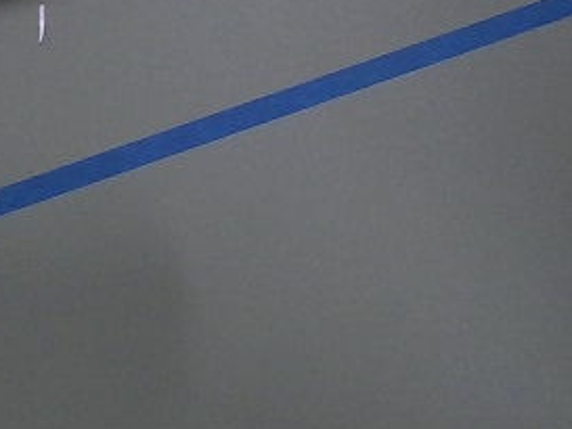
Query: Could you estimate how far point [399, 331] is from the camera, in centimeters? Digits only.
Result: 38.3
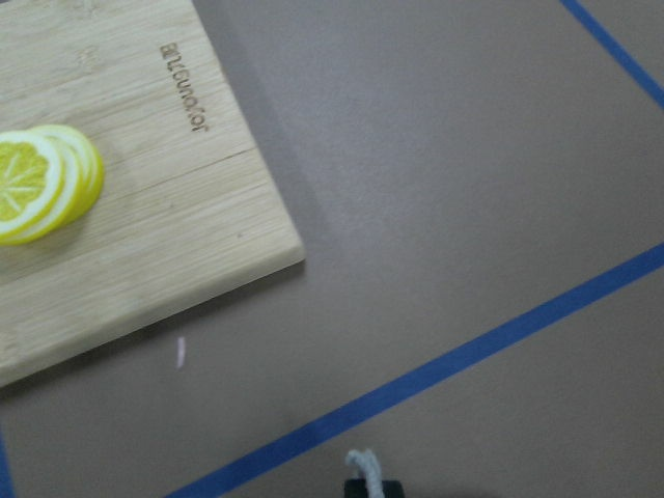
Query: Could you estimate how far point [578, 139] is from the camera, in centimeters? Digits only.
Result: 26.7
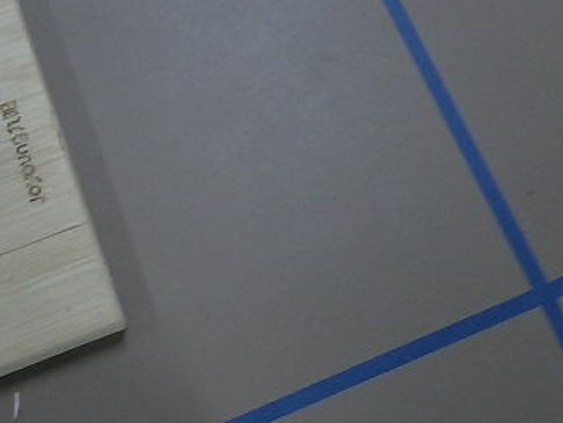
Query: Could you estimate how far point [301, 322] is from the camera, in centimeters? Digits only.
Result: 42.8
